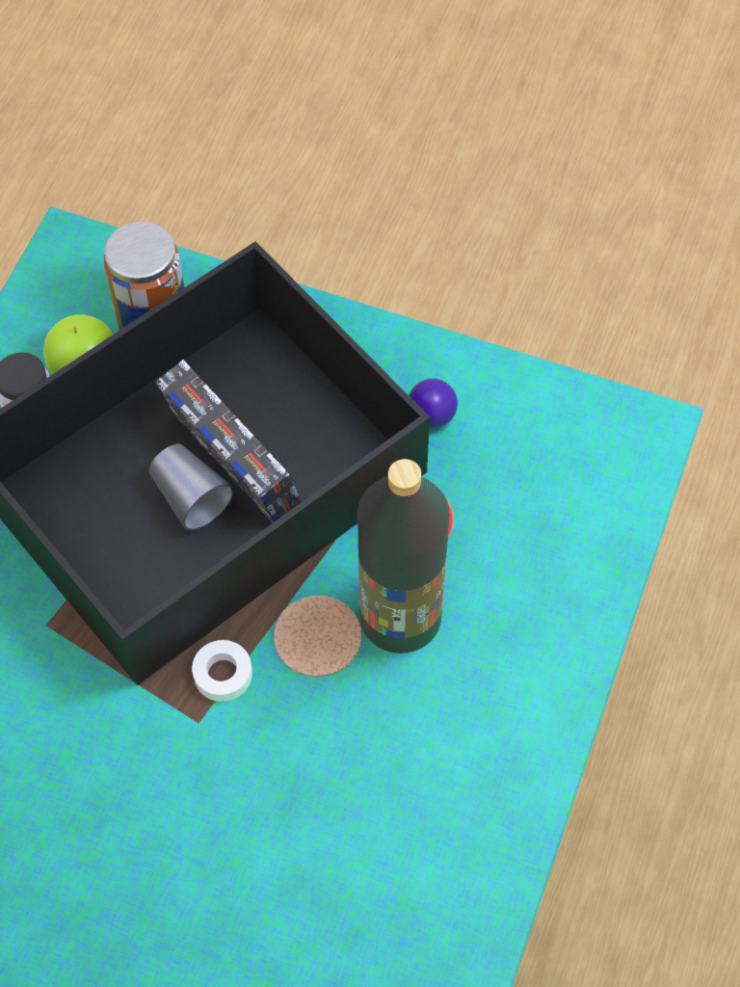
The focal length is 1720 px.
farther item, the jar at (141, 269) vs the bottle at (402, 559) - the jar
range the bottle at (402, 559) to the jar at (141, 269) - 0.5m
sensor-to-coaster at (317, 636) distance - 1.8m
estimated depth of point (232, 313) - 2.0m
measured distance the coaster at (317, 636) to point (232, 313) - 0.4m
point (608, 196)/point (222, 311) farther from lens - point (608, 196)
